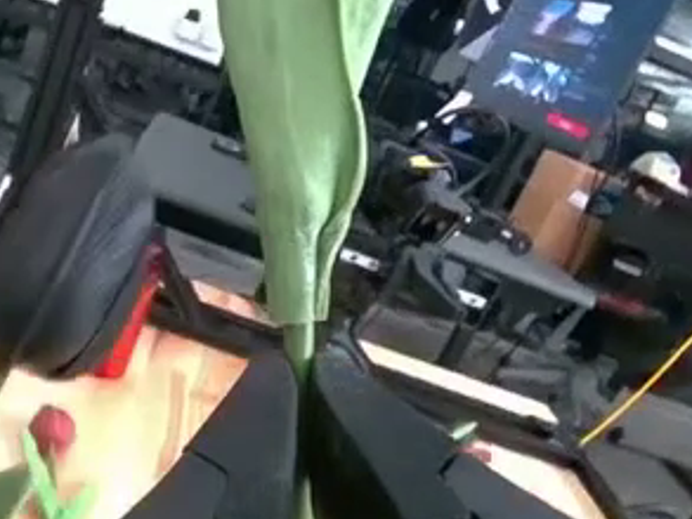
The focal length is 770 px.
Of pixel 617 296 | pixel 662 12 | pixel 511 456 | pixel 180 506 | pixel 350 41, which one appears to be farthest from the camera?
pixel 617 296

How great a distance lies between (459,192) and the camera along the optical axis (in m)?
0.783

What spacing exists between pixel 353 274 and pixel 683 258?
7.175 ft

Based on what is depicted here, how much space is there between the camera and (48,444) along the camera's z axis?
551 millimetres

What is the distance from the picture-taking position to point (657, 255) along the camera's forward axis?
261.9 centimetres

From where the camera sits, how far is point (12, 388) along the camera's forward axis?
24.54 inches

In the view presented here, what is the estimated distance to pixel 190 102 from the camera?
132.03 inches

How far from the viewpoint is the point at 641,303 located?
2.688 metres

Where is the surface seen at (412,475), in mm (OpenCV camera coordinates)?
(6, 20, 71)

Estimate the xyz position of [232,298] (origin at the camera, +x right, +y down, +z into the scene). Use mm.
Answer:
(-156, 53, 1029)

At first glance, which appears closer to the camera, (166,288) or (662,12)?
(166,288)

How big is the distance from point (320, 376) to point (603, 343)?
11.260 feet

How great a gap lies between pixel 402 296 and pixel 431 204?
0.089m

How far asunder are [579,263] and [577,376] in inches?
48.99

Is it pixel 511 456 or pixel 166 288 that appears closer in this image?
pixel 166 288

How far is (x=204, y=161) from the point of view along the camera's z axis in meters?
1.417

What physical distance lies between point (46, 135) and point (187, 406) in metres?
0.319

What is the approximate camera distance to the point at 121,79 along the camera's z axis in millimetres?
3293

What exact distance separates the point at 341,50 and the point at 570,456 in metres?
0.966

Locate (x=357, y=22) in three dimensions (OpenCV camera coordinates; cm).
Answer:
(0.1, -3.3, 10.8)

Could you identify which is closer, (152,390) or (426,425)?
(426,425)

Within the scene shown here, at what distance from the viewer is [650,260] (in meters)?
2.622

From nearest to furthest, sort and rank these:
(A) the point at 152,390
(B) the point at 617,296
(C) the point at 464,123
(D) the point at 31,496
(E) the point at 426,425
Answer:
(E) the point at 426,425 < (D) the point at 31,496 < (A) the point at 152,390 < (C) the point at 464,123 < (B) the point at 617,296
